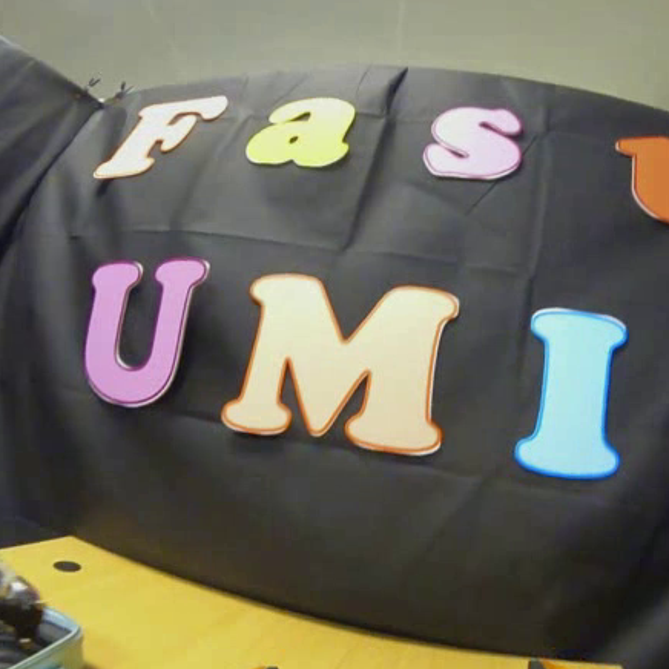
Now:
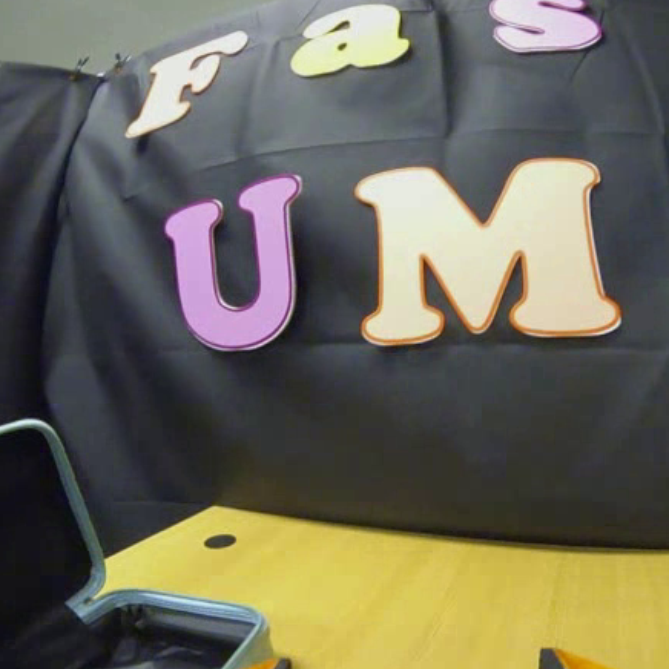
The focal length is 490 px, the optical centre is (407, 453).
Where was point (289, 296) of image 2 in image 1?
[171, 369]
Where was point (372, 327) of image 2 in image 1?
[231, 412]
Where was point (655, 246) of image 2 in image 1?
[491, 381]
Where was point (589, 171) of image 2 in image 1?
[451, 304]
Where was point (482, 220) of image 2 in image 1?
[345, 336]
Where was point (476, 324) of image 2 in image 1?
[316, 427]
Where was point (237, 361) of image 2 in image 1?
[117, 413]
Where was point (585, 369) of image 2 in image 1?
[399, 482]
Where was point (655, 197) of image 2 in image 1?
[504, 335]
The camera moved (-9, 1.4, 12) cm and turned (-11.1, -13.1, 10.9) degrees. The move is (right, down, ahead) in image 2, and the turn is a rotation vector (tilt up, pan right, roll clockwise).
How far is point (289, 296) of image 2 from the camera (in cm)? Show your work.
Match in image 1: (171, 369)
Lens distortion: too large to triangulate
Estimated depth ≈ 71.4 cm
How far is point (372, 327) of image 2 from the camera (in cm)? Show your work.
Match in image 1: (231, 412)
Lens distortion: too large to triangulate
Estimated depth ≈ 70.6 cm
